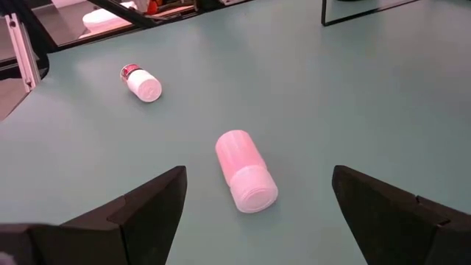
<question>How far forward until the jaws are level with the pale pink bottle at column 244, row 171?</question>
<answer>0.056m.</answer>
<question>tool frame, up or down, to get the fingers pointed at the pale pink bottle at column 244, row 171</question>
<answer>Down.</answer>
